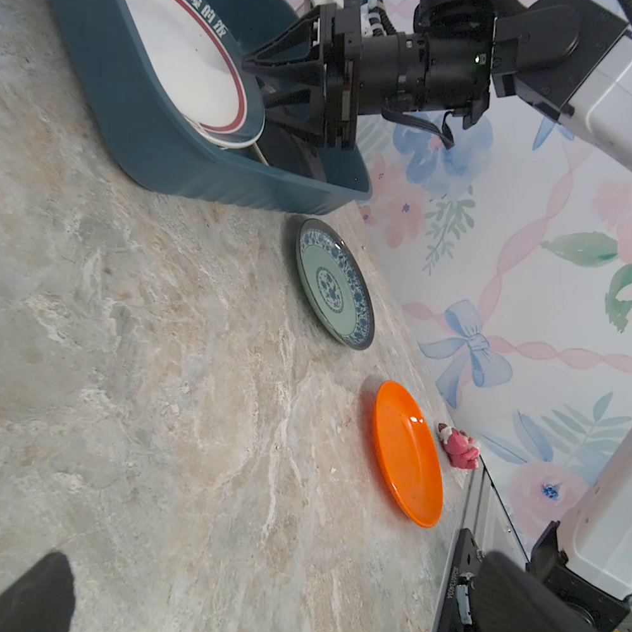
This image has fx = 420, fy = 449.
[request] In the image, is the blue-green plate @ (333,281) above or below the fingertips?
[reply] above
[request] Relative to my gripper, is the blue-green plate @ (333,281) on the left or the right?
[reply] right
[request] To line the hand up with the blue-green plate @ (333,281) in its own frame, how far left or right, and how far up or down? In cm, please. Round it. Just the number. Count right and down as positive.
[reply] (6, 10)
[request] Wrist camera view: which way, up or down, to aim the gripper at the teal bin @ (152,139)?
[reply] up
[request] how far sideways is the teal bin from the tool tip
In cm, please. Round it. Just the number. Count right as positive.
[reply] -8
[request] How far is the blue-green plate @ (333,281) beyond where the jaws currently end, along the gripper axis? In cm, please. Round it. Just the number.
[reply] 41
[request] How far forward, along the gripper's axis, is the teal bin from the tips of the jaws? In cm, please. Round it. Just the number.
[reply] 22
